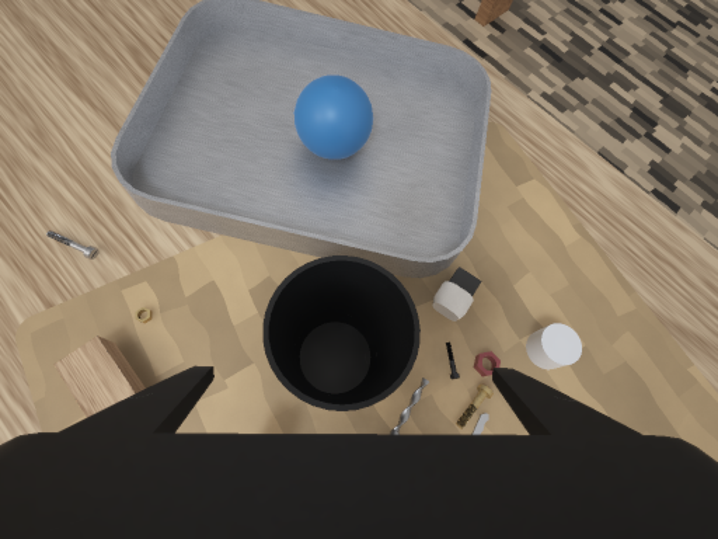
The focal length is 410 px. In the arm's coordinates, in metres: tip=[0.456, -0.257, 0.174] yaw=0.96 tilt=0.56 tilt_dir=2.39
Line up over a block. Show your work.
Block: at (98, 375)
Spot straight below the gripper: (338, 396)
Offset right in the image: about -0.148 m
Offset up in the image: about 0.012 m
Image right, in the arm's axes = (cos(yaw), sin(yaw)) = (cos(0.96), sin(0.96)) = (0.574, 0.819)
Image up, in the arm's axes = (-sin(yaw), cos(yaw)) = (-0.819, 0.574)
Move = offset right * image right + offset up * image up = -0.148 * (0.574, 0.819) + 0.012 * (-0.819, 0.574) = (-0.095, -0.114) m
Target = tip + move = (0.456, -0.257) + (-0.095, -0.114) = (0.361, -0.371) m
Length of the move = sqrt((-0.095)^2 + (-0.114)^2) = 0.148 m
Lined up to begin with (within 0.02 m)? 0.148 >= 0.02, so no
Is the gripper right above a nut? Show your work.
Nut: at (491, 358)
Spot straight below the gripper: (338, 396)
Offset right in the image: about 0.114 m
Offset up in the image: about 0.031 m
Image right, in the arm's axes = (cos(yaw), sin(yaw)) = (cos(0.96), sin(0.96)) = (0.574, 0.819)
Image up, in the arm's axes = (-sin(yaw), cos(yaw)) = (-0.819, 0.574)
Move = offset right * image right + offset up * image up = 0.114 * (0.574, 0.819) + 0.031 * (-0.819, 0.574) = (0.040, 0.111) m
Target = tip + move = (0.456, -0.257) + (0.040, 0.111) = (0.496, -0.146) m
Length of the move = sqrt(0.040^2 + 0.111^2) = 0.118 m
Lined up (within 0.02 m)? 0.118 >= 0.02, so no
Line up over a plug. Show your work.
Plug: at (456, 295)
Spot straight below the gripper: (338, 396)
Offset right in the image: about 0.086 m
Offset up in the image: about 0.074 m
Image right, in the arm's axes = (cos(yaw), sin(yaw)) = (cos(0.96), sin(0.96)) = (0.574, 0.819)
Image up, in the arm's axes = (-sin(yaw), cos(yaw)) = (-0.819, 0.574)
Move = offset right * image right + offset up * image up = 0.086 * (0.574, 0.819) + 0.074 * (-0.819, 0.574) = (-0.011, 0.113) m
Target = tip + move = (0.456, -0.257) + (-0.011, 0.113) = (0.445, -0.144) m
Length of the move = sqrt((-0.011)^2 + 0.113^2) = 0.114 m
Lined up to begin with (within 0.02 m)? 0.114 >= 0.02, so no
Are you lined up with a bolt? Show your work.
Bolt: at (452, 362)
Spot straight below the gripper: (338, 396)
Offset right in the image: about 0.084 m
Offset up in the image: about 0.027 m
Image right, in the arm's axes = (cos(yaw), sin(yaw)) = (cos(0.96), sin(0.96)) = (0.574, 0.819)
Image up, in the arm's axes = (-sin(yaw), cos(yaw)) = (-0.819, 0.574)
Move = offset right * image right + offset up * image up = 0.084 * (0.574, 0.819) + 0.027 * (-0.819, 0.574) = (0.026, 0.084) m
Target = tip + move = (0.456, -0.257) + (0.026, 0.084) = (0.482, -0.173) m
Length of the move = sqrt(0.026^2 + 0.084^2) = 0.088 m
Lined up (within 0.02 m)? 0.088 >= 0.02, so no
